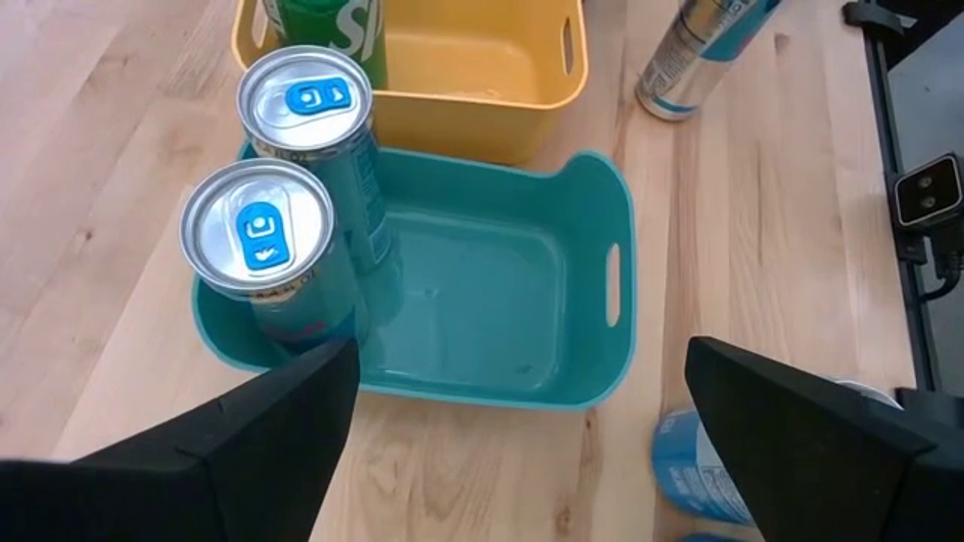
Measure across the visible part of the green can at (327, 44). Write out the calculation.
Real span ≈ 6.0 cm
Edge pixels: (282, 44), (384, 44)
Apparent span = 384 - 282 = 102 px
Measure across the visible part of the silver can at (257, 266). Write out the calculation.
Real span ≈ 4.7 cm
Edge pixels: (208, 283), (341, 238)
Apparent span = √((341 - 208)² + (283 - 238)²) = 140 px
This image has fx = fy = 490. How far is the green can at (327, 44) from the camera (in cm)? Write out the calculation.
Distance from the camera = focal length · real span / apparent span = 490 · 6.0 / 102 = 28.8 cm
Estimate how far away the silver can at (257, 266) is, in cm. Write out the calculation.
Distance from the camera = focal length · real span / apparent span = 490 · 4.7 / 140 = 16.4 cm
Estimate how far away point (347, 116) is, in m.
0.199
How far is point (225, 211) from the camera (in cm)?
17.5
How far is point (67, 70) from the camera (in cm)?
34.2
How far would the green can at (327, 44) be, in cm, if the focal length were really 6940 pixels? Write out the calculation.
Distance from the camera = focal length · real span / apparent span = 6940 · 6.0 / 102 = 408.2 cm
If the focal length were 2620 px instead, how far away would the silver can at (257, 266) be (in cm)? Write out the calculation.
Distance from the camera = focal length · real span / apparent span = 2620 · 4.7 / 140 = 88.0 cm
